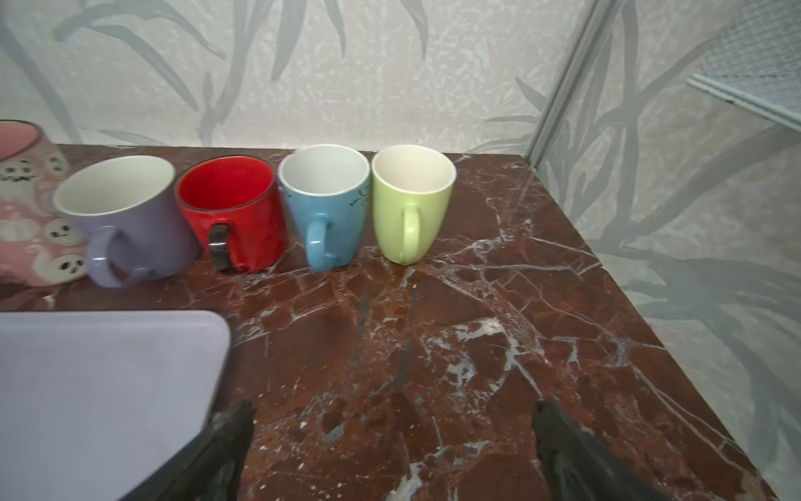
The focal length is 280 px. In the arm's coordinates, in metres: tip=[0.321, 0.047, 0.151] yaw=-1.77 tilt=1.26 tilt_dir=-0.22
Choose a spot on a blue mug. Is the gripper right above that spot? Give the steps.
Blue mug: at (324, 203)
Going straight down, the gripper lands at: (377, 488)
Offset right in the picture ≈ -0.050 m
Offset up in the picture ≈ 0.164 m
Picture right, in the arm's axes = (cos(yaw), sin(yaw)) = (cos(-1.77), sin(-1.77)) = (-0.198, -0.980)
Picture up, in the arm's axes = (-sin(yaw), cos(yaw)) = (0.980, -0.198)
Move = offset right × picture right + offset up × picture up = -0.050 × (-0.198, -0.980) + 0.164 × (0.980, -0.198) = (0.171, 0.017) m
New position = tip + move = (0.321, 0.047) + (0.171, 0.017) = (0.492, 0.064) m
Distance to move = √(0.171² + 0.017²) = 0.172 m
Lined up (within 0.02 m)? 0.172 ≥ 0.02, so no
